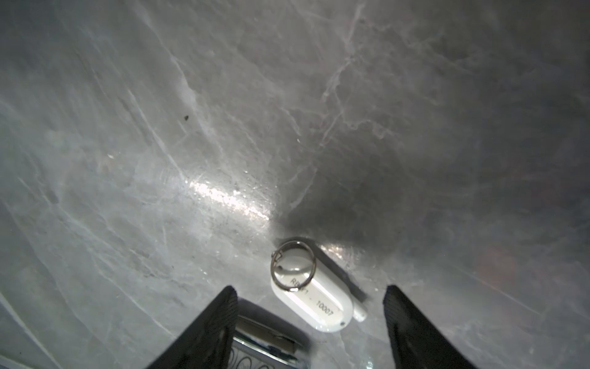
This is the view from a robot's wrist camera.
Q1. State how much farther from the camera the point at (154, 307) is than the point at (340, 319).
A) 0.048 m B) 0.091 m C) 0.025 m
A1. C

Q2. What's the depth to the white oval plastic car key seen at (319, 303)?
A) 0.232 m B) 0.117 m
A2. B

Q3. Which is the far one, the point at (486, 351) or the point at (401, 118)?
A) the point at (486, 351) B) the point at (401, 118)
A3. A

Q4. i need the depth for the point at (124, 300)
A) 0.014 m B) 0.030 m C) 0.145 m D) 0.066 m
A4. C

Q5. does the point at (267, 228) sit further than 0.3 m away from the lens
A) No B) Yes
A5. A

Q6. Is the point at (262, 274) more than 0.16 m from where the picture was taken?
A) No B) Yes
A6. A

